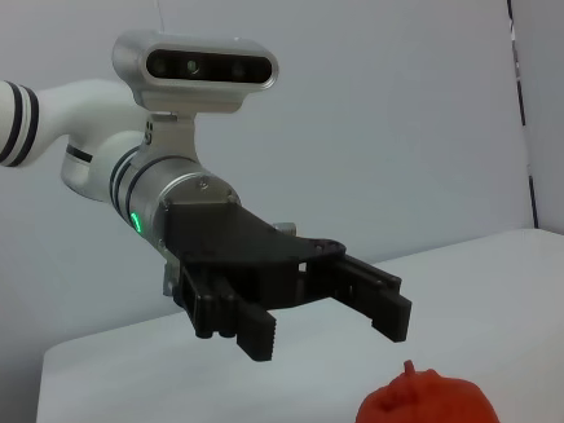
Next: depth of the spot at pixel (137, 418) minus depth of the spot at pixel (277, 285).
1) 0.447 m 2) 0.244 m
2
If I'm looking through this camera, how far away is the spot at pixel (105, 241)?
1) 1.396 m 2) 0.336 m 3) 0.868 m 4) 0.540 m
3
What's the depth of the spot at pixel (542, 71) in this frame?
1) 2.271 m 2) 0.884 m 3) 1.417 m 4) 3.640 m
2
Give me the range from the camera to the spot at pixel (512, 379).
1) 0.251 m 2) 0.583 m 3) 0.888 m 4) 0.383 m
2
Which is at a greater distance from the camera, the spot at pixel (550, 395) or the spot at pixel (232, 14)?
1) the spot at pixel (550, 395) 2) the spot at pixel (232, 14)
2
How far would I have to move to get from the spot at pixel (105, 241) to the spot at pixel (512, 379) in a straight line?
1) 1.425 m 2) 0.272 m 3) 0.473 m 4) 0.821 m
3
